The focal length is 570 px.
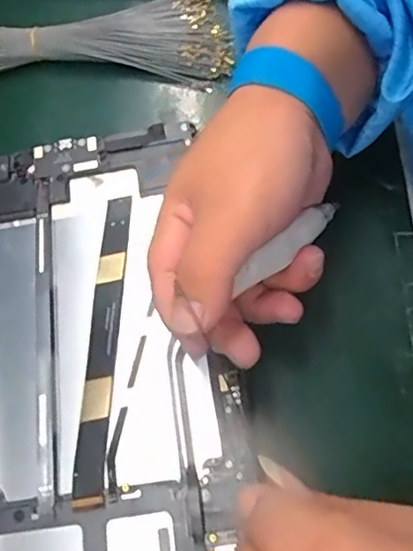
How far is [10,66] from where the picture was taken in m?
0.36

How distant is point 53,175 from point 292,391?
0.559 ft

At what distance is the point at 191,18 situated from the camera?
1.159 ft

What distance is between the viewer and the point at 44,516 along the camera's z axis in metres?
0.25

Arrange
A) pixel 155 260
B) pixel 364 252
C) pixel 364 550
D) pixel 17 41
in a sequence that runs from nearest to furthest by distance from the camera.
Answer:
pixel 364 550 < pixel 155 260 < pixel 364 252 < pixel 17 41

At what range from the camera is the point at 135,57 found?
35.1cm

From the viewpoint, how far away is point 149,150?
310 millimetres

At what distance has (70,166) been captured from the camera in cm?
31.0

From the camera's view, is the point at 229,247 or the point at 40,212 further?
the point at 40,212

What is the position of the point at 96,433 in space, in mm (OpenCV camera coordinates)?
(-50, 70, 265)

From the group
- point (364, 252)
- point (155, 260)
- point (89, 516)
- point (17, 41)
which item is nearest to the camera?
point (155, 260)

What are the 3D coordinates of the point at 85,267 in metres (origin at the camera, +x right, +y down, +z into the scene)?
(-0.062, -0.005, 0.290)

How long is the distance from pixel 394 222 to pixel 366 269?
0.101 ft

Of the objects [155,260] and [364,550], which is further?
[155,260]

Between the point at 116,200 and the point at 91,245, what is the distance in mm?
29

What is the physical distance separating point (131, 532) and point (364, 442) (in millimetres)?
113

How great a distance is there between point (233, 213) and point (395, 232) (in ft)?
0.46

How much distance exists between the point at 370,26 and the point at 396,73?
0.02 m

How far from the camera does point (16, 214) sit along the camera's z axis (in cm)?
30.4

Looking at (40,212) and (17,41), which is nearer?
(40,212)

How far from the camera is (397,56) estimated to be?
0.787ft

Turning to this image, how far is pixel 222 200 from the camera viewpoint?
21.1 centimetres

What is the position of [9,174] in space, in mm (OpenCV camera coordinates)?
(-111, -57, 311)
